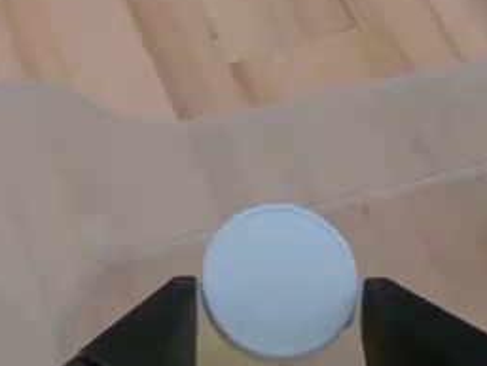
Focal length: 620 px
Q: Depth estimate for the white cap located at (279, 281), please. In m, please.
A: Close to 0.103 m.
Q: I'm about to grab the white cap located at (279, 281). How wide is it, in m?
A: Close to 0.027 m.
